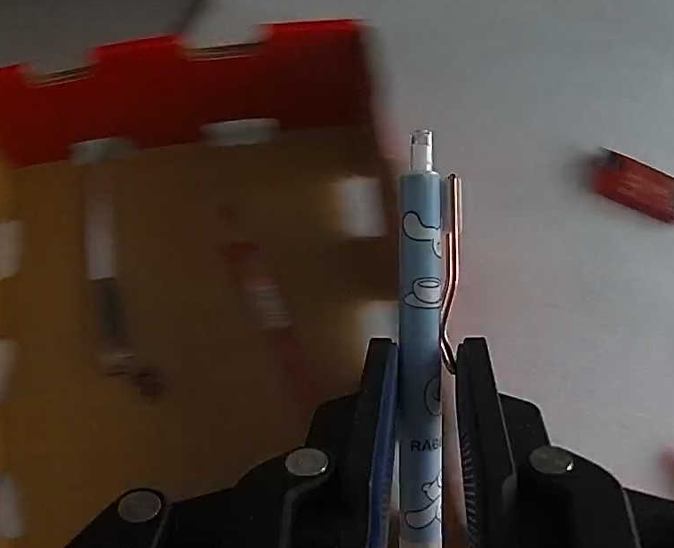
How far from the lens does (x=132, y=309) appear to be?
297mm

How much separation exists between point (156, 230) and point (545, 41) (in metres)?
0.315

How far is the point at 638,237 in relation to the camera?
321 millimetres

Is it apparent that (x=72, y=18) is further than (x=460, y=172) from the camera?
Yes

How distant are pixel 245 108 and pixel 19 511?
0.901 feet

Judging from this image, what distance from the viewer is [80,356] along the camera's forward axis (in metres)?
0.288

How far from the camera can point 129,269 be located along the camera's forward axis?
0.999ft

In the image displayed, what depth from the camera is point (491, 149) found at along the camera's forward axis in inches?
13.37

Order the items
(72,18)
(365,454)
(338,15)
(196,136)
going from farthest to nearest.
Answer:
(72,18)
(338,15)
(196,136)
(365,454)

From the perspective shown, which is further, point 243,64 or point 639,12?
point 639,12

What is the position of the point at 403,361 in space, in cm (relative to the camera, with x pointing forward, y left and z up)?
(12.0, -1.4, -1.9)

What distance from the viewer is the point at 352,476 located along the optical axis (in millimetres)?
82

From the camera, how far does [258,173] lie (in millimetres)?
326

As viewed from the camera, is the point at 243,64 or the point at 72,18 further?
the point at 72,18

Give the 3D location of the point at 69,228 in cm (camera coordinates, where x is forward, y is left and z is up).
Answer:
(31.2, 16.8, 2.4)

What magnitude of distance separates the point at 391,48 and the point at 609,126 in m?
0.169

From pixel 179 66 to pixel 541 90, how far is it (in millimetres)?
251

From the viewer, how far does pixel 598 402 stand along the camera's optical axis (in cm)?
28.6

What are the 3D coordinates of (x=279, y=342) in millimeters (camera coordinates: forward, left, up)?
(294, 31, -37)

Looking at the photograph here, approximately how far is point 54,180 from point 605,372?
14.31 inches

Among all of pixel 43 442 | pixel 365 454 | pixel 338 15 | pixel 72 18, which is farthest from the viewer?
pixel 72 18

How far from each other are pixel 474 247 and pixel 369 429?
242 mm

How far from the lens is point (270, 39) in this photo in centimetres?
25.9
